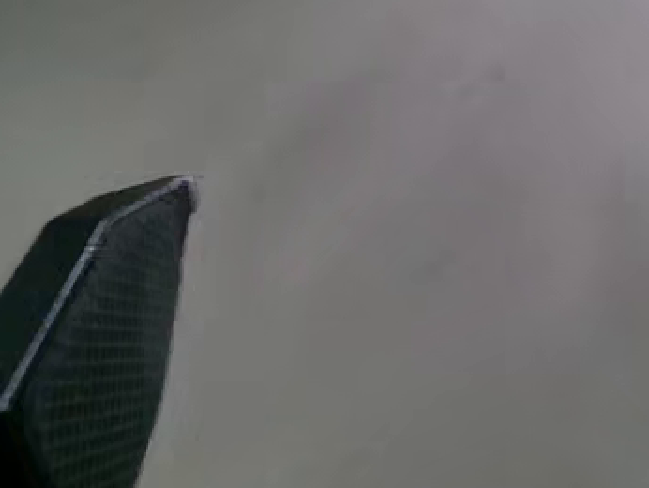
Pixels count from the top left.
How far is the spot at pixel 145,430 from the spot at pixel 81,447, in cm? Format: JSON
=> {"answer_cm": 1.4}
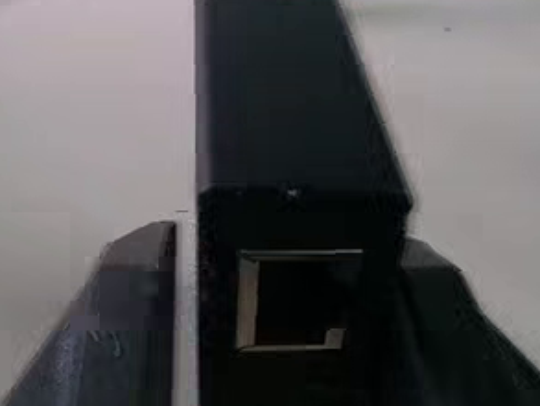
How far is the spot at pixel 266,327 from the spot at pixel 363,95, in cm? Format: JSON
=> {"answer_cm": 2.7}
